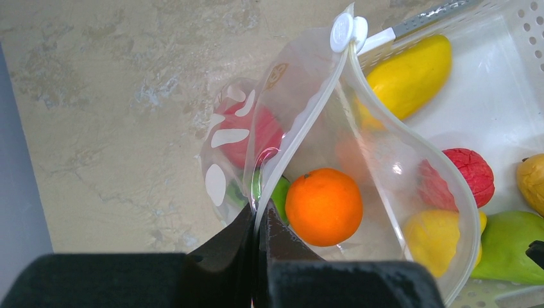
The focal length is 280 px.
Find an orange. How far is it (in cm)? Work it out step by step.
Position in the image: (323, 202)
Edge pixels: (307, 172), (342, 241)
Apparent size = sqrt((342 - 307)^2 + (241 - 172)^2) = 77 px
Real size: about 6.9 cm
Distance = focal length * real size / apparent size = 280 * 6.9 / 77 = 25.1 cm
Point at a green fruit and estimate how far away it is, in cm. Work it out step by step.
Position in the image: (514, 228)
Edge pixels: (507, 280), (515, 210)
Apparent size = sqrt((515 - 507)^2 + (280 - 210)^2) = 70 px
Real size: about 7.0 cm
Distance = focal length * real size / apparent size = 280 * 7.0 / 70 = 28.0 cm
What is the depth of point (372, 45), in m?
0.24
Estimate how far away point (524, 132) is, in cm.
30.2
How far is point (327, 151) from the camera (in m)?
0.33
